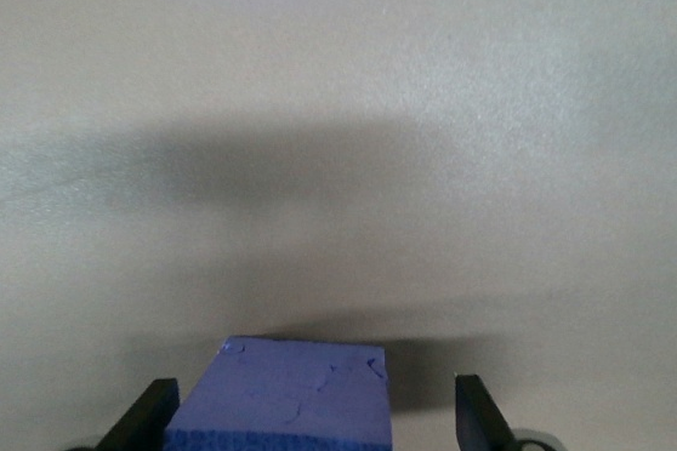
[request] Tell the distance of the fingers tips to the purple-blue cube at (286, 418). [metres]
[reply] 0.038
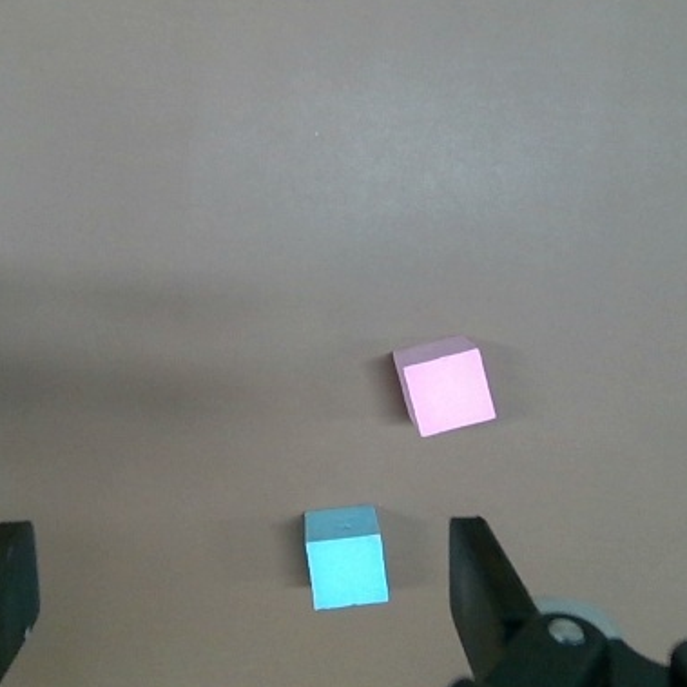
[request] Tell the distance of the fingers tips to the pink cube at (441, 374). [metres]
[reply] 0.411
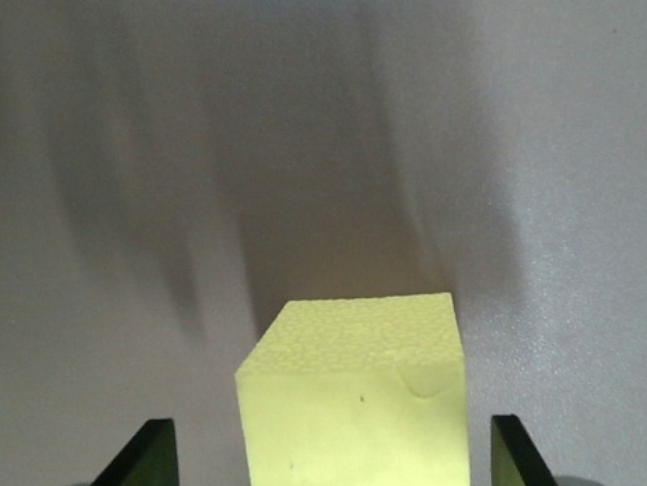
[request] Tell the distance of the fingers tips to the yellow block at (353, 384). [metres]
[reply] 0.036
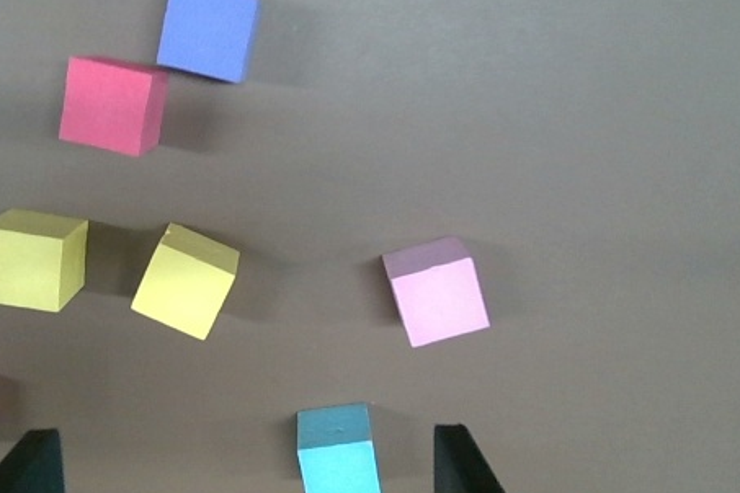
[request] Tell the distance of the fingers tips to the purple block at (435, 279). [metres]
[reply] 0.334
